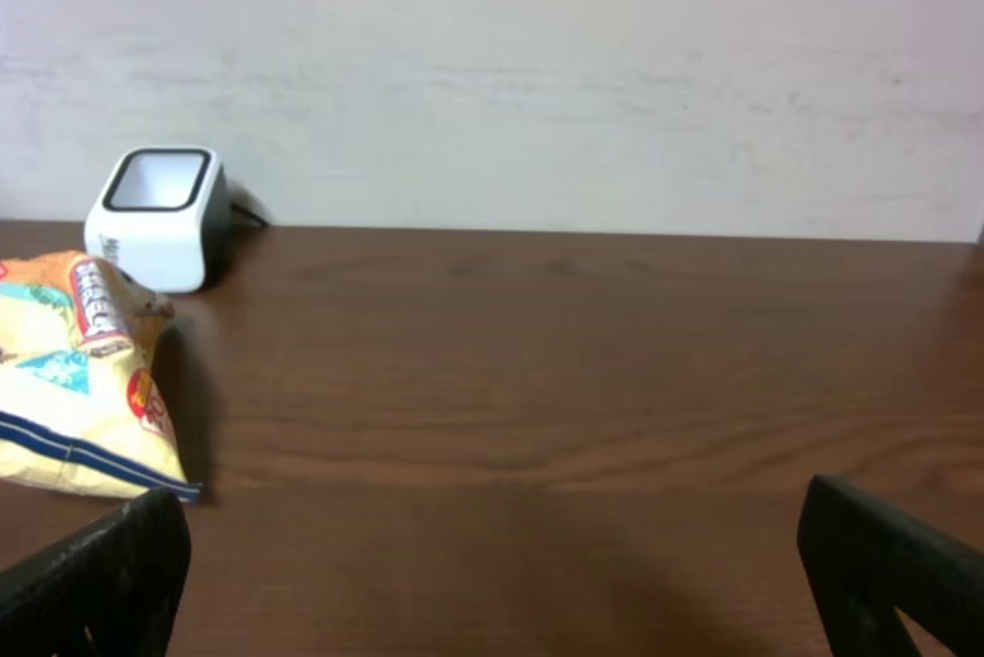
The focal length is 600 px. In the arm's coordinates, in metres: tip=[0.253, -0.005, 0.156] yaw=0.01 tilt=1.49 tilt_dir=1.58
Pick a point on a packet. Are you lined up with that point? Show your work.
Packet: at (50, 413)
Where the gripper would land if lowered vertically: below the picture
Offset right in the picture ≈ -0.208 m
Offset up in the picture ≈ 0.162 m
Picture right, in the arm's axes = (cos(yaw), sin(yaw)) = (cos(0.01), sin(0.01)) = (1.000, 0.010)
Picture up, in the arm's axes = (-sin(yaw), cos(yaw)) = (-0.010, 1.000)
Move = offset right × picture right + offset up × picture up = -0.208 × (1.000, 0.010) + 0.162 × (-0.010, 1.000) = (-0.210, 0.160) m
Target = tip + move = (0.253, -0.005) + (-0.210, 0.160) = (0.043, 0.155) m
Length of the move = √((-0.210)² + 0.160²) = 0.264 m
Lined up (within 0.02 m)? 0.264 ≥ 0.02, so no
